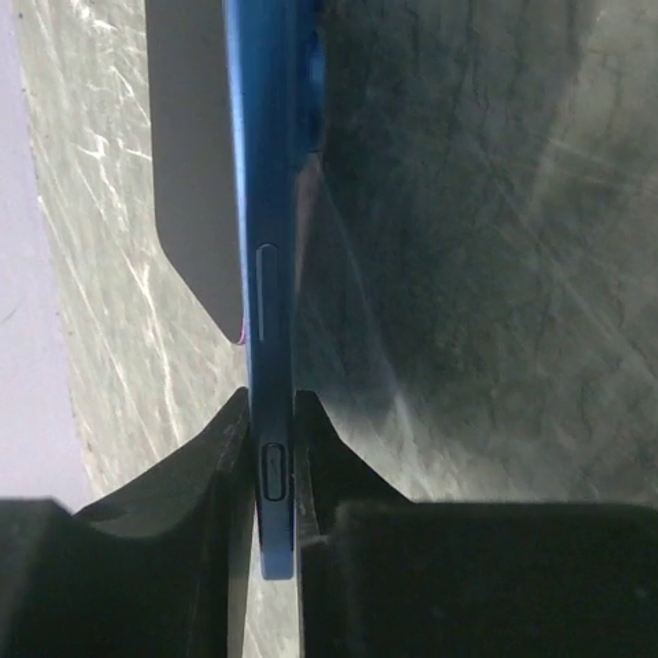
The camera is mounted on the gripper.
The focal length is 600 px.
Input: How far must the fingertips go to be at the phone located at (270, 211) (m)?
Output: about 0.069m
